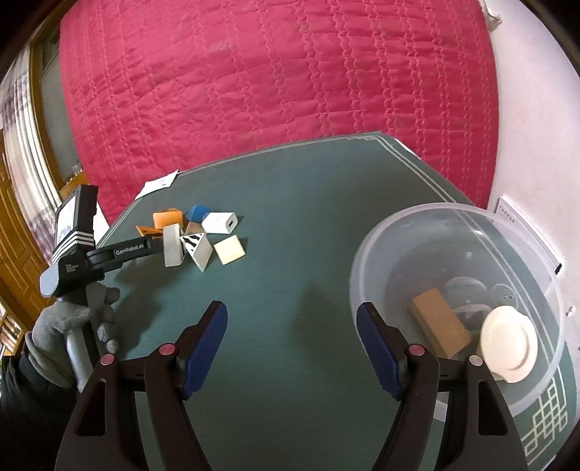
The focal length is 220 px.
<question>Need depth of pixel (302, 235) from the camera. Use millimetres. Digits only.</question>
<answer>276</answer>
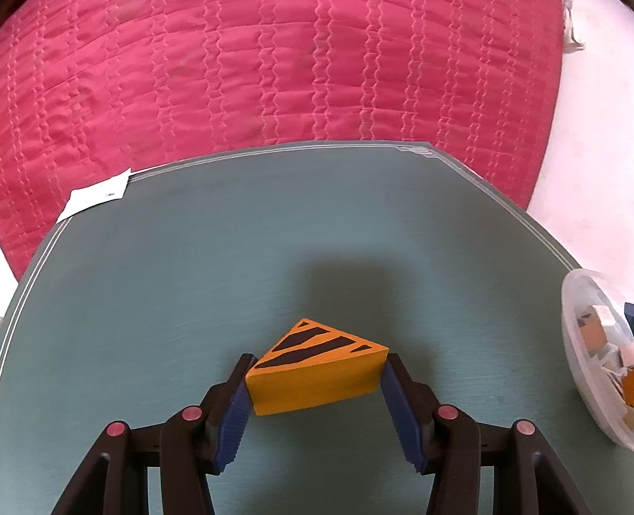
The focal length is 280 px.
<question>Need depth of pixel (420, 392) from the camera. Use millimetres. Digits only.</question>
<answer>85</answer>
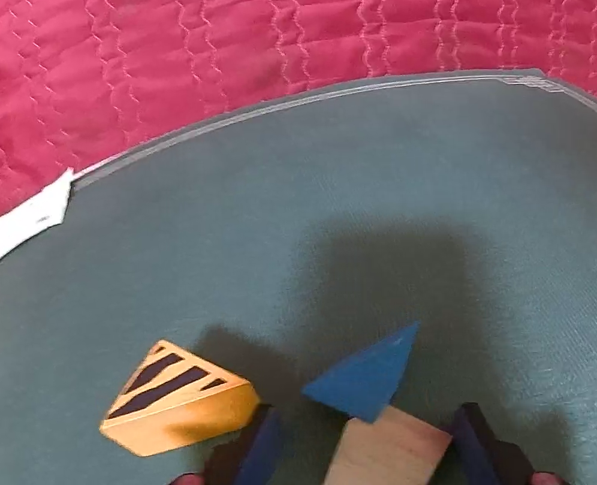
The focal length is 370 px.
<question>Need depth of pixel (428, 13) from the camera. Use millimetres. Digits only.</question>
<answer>388</answer>
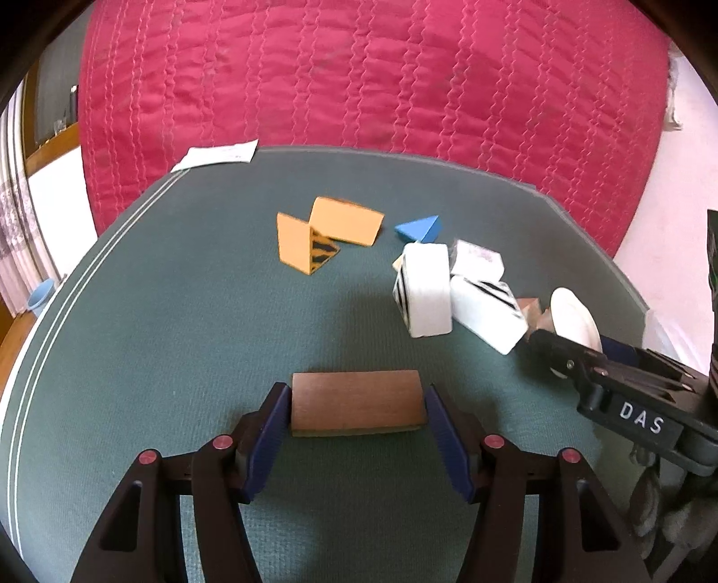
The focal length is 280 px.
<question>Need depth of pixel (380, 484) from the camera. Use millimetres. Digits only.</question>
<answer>108</answer>
